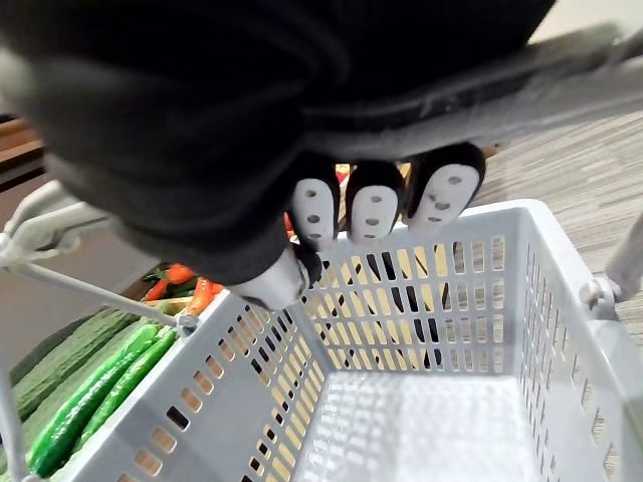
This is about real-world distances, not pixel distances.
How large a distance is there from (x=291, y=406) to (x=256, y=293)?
268 millimetres

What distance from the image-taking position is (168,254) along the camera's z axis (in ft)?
0.23

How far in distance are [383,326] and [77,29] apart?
0.32 metres

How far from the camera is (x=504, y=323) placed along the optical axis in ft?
0.89

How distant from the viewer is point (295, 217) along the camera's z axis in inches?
3.54

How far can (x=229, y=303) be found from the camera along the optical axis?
269mm

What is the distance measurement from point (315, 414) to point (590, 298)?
0.30 m

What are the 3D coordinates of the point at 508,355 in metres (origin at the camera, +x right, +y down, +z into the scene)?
(0.185, 0.098, 0.288)

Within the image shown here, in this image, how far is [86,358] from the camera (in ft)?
2.13

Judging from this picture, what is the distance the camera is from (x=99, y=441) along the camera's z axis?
17.4cm

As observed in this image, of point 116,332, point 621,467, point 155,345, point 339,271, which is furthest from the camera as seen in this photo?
point 116,332

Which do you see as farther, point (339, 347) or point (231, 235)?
point (339, 347)

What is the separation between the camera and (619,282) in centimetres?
11.2

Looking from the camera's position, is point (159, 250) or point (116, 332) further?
point (116, 332)

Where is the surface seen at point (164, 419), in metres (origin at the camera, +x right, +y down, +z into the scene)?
(-0.102, 0.113, 0.205)

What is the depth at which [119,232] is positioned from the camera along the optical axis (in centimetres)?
6.8

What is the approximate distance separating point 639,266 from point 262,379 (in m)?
0.28
